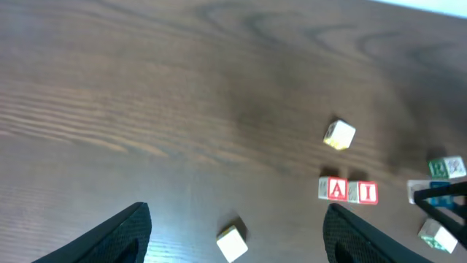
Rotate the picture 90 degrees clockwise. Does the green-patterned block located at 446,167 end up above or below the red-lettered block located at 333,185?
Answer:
below
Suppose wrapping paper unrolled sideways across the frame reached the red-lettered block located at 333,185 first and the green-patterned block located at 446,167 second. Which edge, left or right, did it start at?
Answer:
left
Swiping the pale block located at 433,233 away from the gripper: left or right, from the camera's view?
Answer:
right
